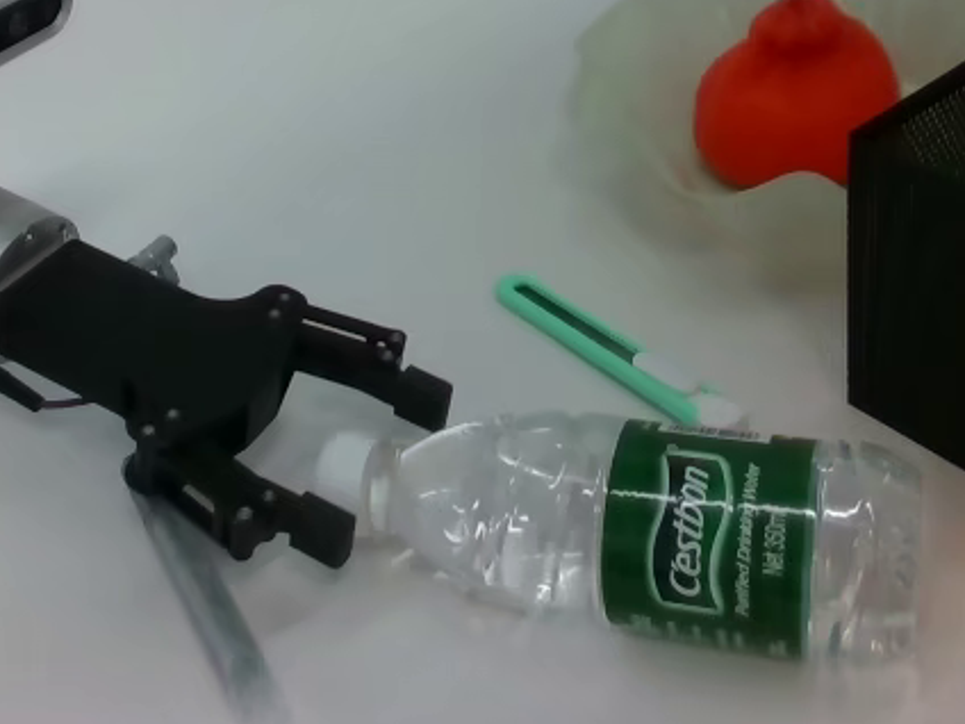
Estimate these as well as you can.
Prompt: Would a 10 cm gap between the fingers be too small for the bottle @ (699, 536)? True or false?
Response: false

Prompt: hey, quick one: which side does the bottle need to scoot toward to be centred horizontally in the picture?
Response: left

